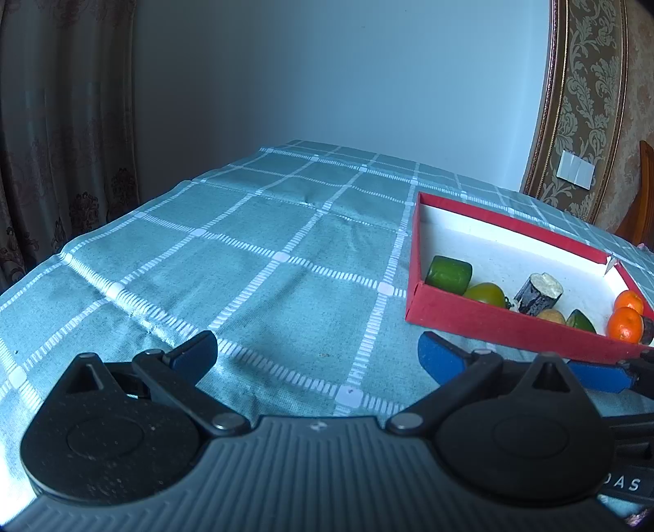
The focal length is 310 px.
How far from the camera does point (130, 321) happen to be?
172 millimetres

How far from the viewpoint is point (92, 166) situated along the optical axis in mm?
679

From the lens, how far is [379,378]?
163 millimetres

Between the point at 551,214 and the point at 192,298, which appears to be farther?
the point at 551,214

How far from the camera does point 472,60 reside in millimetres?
640

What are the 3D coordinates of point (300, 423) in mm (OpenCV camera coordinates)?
(-4, 36, 61)

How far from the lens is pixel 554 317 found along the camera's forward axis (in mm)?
177

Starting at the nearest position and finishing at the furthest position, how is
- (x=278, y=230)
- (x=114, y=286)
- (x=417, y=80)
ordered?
(x=114, y=286)
(x=278, y=230)
(x=417, y=80)

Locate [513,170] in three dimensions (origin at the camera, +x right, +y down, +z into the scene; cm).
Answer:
(59.9, -27.1, 76.7)

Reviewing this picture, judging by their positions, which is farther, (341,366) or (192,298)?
(192,298)

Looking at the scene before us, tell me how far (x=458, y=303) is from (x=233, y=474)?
0.172 m

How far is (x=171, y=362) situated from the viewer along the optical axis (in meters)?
0.095

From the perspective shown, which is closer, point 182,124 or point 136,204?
point 182,124

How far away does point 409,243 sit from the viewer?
0.303 metres

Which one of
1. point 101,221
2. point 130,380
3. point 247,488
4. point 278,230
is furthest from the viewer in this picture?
point 101,221

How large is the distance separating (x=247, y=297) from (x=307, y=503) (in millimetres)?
176

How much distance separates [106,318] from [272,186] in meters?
0.276

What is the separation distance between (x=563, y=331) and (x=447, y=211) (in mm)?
203

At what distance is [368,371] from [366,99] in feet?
2.532

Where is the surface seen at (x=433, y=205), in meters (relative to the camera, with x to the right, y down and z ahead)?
(0.135, -0.063, 0.334)

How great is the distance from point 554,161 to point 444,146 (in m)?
0.365

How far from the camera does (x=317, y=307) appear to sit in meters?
0.209

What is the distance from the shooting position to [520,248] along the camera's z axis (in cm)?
31.7
